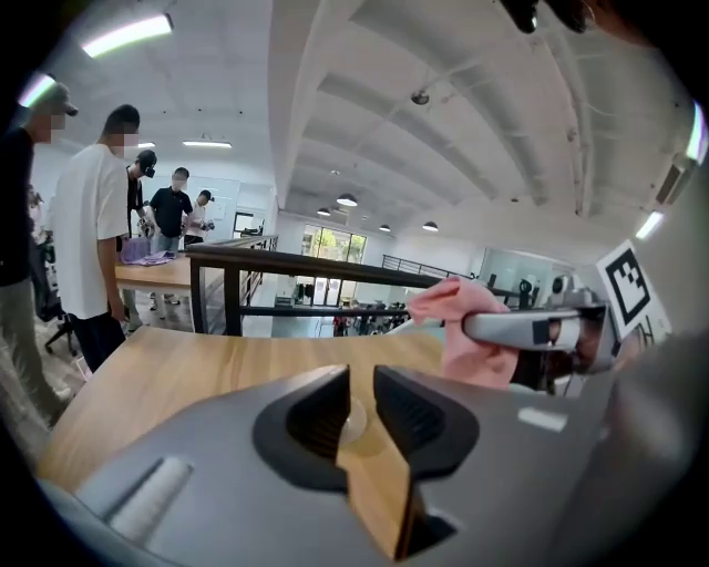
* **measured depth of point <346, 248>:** 7628 mm
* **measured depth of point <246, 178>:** 3939 mm
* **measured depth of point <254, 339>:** 475 mm
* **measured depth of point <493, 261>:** 5950 mm
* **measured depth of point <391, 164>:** 4277 mm
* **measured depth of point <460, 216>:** 5830 mm
